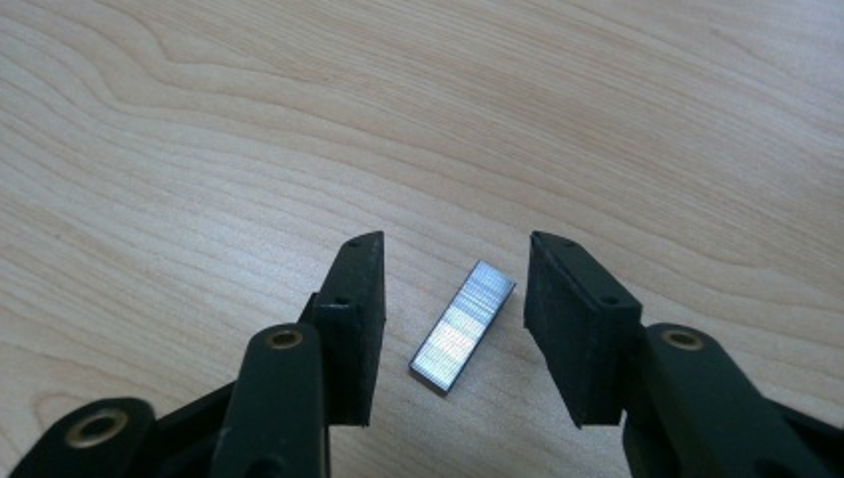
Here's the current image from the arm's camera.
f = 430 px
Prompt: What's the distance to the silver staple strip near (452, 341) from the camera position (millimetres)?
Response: 113 millimetres

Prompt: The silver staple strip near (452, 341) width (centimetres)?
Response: 1.2 centimetres

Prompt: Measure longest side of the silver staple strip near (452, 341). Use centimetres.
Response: 3.5 centimetres

